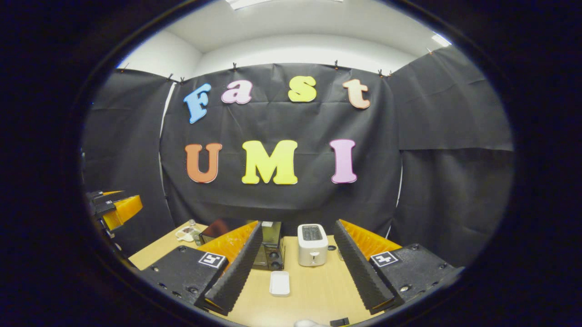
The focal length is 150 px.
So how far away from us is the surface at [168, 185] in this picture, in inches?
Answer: Looks like 32.1 inches.
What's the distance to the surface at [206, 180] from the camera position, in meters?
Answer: Approximately 0.825 meters.
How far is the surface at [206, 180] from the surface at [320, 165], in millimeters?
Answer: It comes to 732 millimeters.
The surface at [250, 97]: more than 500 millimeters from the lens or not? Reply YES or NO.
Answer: YES
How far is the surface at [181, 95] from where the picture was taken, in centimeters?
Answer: Close to 79.9 centimeters.
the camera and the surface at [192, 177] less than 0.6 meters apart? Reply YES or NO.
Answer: NO
